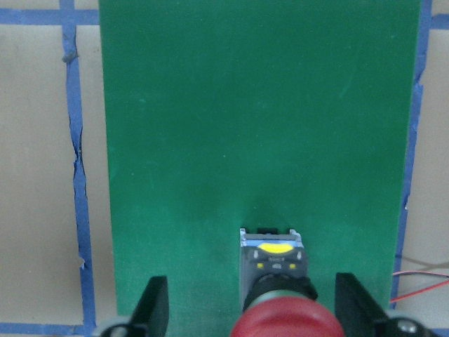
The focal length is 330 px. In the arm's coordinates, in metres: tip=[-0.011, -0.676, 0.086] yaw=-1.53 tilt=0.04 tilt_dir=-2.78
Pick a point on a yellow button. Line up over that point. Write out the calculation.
Yellow button: at (275, 248)
Going straight down, the gripper lands at: (249, 286)
Gap right in the picture: about 0.012 m
Gap up in the picture: about 0.019 m
Picture right, in the arm's axes = (cos(yaw), sin(yaw)) = (cos(-1.53), sin(-1.53)) = (0.041, -0.999)
Picture up, in the arm's axes = (-sin(yaw), cos(yaw)) = (0.999, 0.041)
Move = gap right * picture right + gap up * picture up = 0.012 * (0.041, -0.999) + 0.019 * (0.999, 0.041) = (0.019, -0.011) m
Target = tip + move = (-0.011, -0.676) + (0.019, -0.011) = (0.008, -0.687) m
Distance to move = sqrt(0.019^2 + (-0.011)^2) = 0.022 m
Lined up before the move (within 0.02 m)? 0.022 >= 0.02, so no
